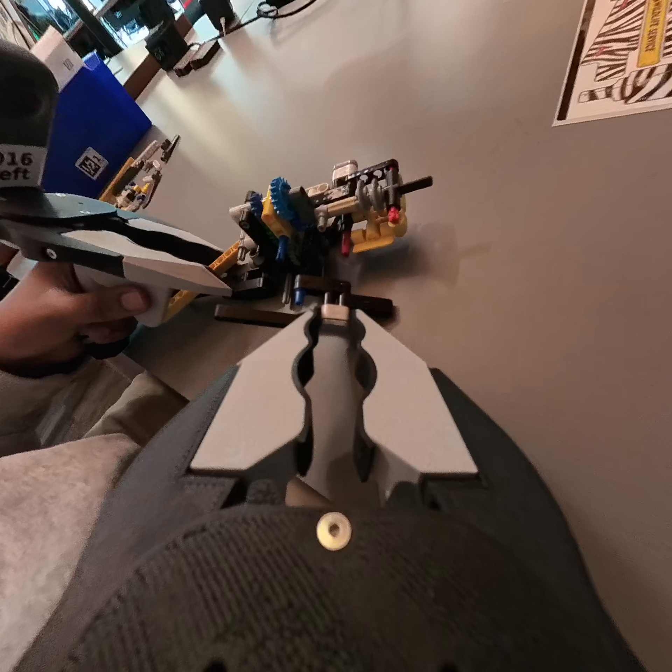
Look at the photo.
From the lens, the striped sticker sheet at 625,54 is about 15.8 cm away.
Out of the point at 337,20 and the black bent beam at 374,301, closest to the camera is the black bent beam at 374,301.
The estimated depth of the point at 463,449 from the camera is 6.8 cm.
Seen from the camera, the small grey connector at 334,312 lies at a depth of 14.4 cm.
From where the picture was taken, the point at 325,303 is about 14.7 cm away.
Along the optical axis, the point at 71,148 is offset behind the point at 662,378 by 34.2 cm.
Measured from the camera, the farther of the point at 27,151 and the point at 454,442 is the point at 27,151.
